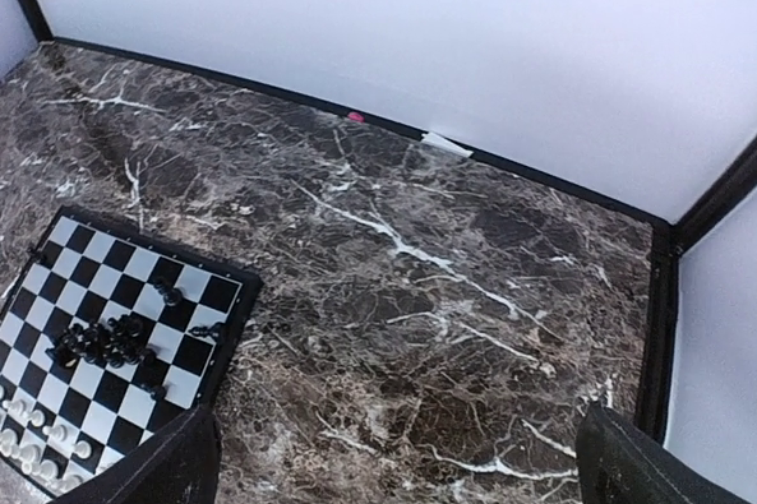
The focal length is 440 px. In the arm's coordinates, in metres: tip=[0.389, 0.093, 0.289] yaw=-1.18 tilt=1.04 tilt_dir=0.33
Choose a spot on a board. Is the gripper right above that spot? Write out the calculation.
Board: pixel (92, 274)
Going straight down, the gripper lands at: (368, 468)
Offset right in the image ≈ -0.292 m
Offset up in the image ≈ 0.154 m
Image right, in the arm's axes = (cos(yaw), sin(yaw)) = (cos(-1.18), sin(-1.18)) = (0.381, -0.925)
Image up, in the arm's axes = (-sin(yaw), cos(yaw)) = (0.925, 0.381)
Move = offset right × image right + offset up × image up = -0.292 × (0.381, -0.925) + 0.154 × (0.925, 0.381) = (0.031, 0.329) m
Target = tip + move = (0.389, 0.093) + (0.031, 0.329) = (0.420, 0.422) m
Distance to move = √(0.031² + 0.329²) = 0.330 m
Lined up (within 0.02 m)? 0.330 ≥ 0.02, so no
